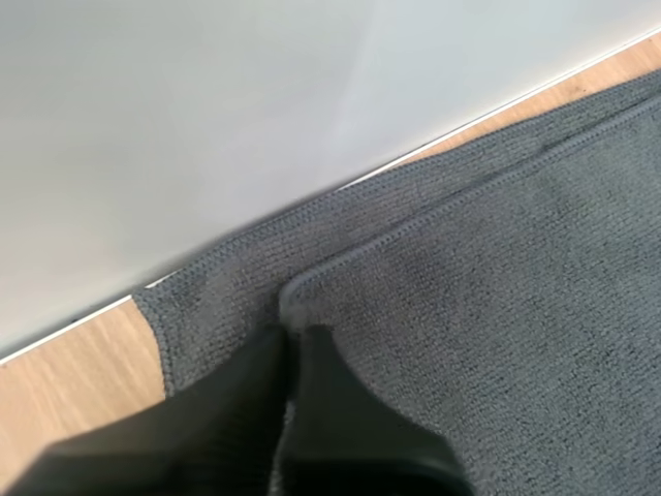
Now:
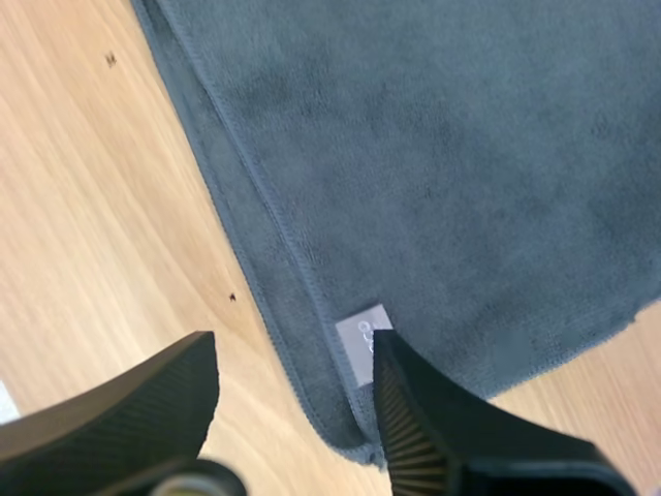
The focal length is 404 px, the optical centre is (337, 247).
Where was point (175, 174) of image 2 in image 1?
out of view
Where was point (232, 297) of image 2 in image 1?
out of view
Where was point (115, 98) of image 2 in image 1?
out of view
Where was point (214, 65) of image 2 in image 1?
out of view
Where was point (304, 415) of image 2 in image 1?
out of view
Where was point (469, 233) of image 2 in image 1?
out of view
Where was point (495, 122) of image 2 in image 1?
out of view
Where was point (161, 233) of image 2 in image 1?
out of view
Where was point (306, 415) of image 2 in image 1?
out of view
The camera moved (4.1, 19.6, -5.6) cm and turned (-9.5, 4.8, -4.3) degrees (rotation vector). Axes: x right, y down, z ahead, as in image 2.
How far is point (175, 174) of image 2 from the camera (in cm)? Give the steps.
Same point in image 1: out of view, so can't triangulate
Depth ≈ 18.1 cm
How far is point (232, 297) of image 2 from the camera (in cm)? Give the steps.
Same point in image 1: out of view, so can't triangulate
Depth ≈ 18.6 cm
